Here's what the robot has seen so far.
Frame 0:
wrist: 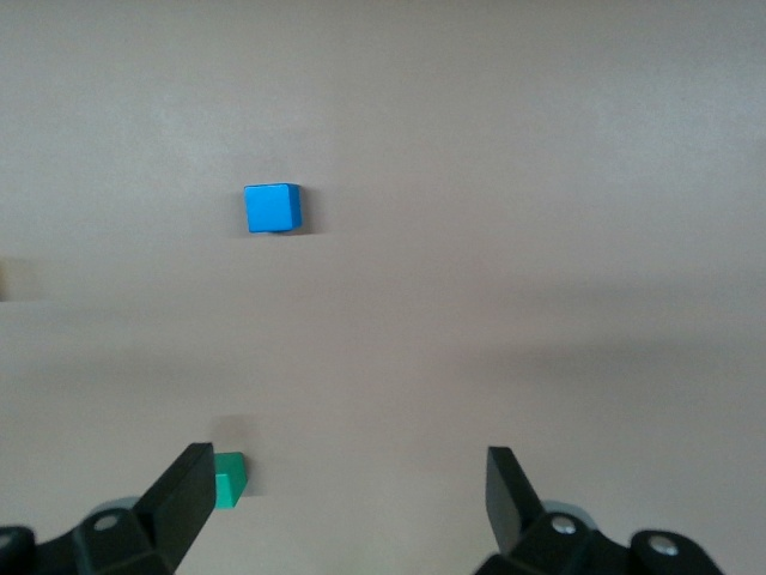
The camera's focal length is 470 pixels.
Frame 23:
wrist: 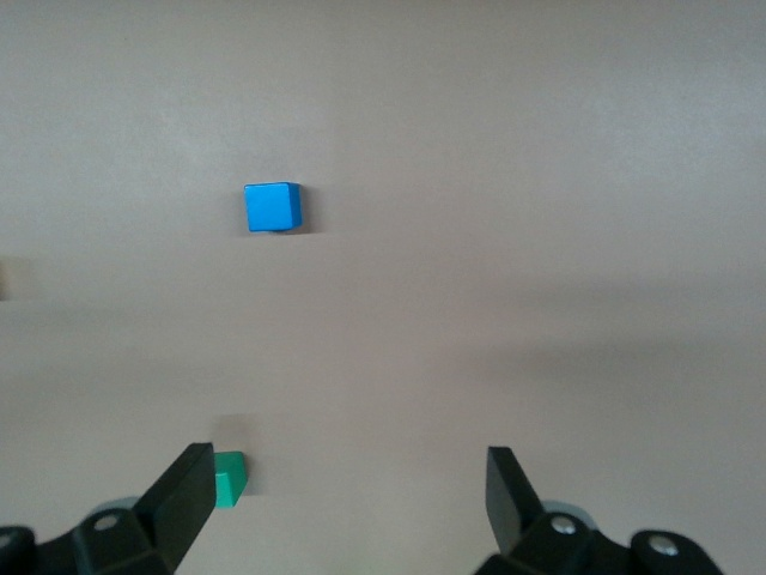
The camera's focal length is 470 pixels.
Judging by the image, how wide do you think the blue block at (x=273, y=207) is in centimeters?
6.1

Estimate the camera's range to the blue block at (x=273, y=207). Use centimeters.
49.0

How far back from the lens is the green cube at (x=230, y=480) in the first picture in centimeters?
57.1

